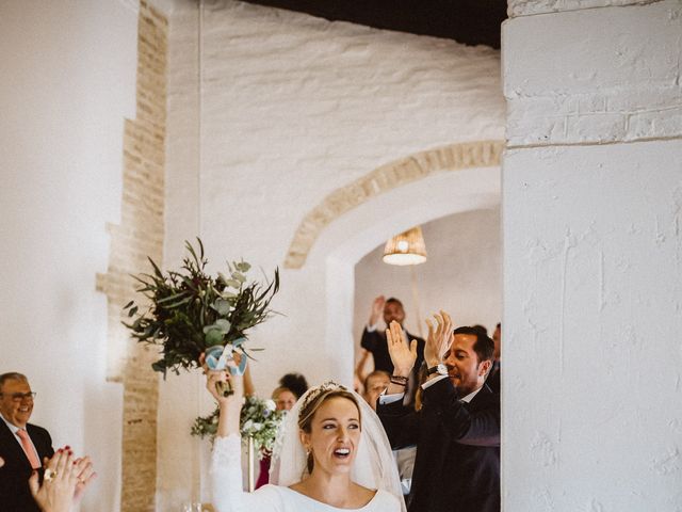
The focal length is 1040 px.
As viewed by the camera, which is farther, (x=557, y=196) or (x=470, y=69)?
(x=470, y=69)

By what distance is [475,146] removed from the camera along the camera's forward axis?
777cm

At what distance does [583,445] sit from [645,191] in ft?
2.16

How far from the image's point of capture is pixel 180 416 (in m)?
8.09

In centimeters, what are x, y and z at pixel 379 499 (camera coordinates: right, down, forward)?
(14, 85, 365)

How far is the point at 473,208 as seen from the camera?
8.21 m

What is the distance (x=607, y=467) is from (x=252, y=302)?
2045 millimetres

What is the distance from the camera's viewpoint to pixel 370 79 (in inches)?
318

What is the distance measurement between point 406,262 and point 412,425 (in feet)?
13.7

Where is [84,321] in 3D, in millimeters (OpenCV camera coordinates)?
(-1805, 461, 7344)

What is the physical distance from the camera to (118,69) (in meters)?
7.98

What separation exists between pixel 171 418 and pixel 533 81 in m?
5.95

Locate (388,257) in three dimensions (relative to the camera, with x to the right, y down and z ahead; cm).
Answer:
(38, 1, 844)

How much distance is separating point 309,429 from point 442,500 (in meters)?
0.79

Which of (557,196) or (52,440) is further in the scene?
(52,440)

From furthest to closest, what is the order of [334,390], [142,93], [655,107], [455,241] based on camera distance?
[455,241] → [142,93] → [334,390] → [655,107]

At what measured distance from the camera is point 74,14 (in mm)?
7508

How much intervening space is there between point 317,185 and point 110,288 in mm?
1743

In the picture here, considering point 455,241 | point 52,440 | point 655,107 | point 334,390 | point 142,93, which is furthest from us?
point 455,241

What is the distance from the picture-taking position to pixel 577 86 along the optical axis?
2695 millimetres

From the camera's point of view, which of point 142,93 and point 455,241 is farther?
point 455,241

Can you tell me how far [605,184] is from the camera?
2672 mm

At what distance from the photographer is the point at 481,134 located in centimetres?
778
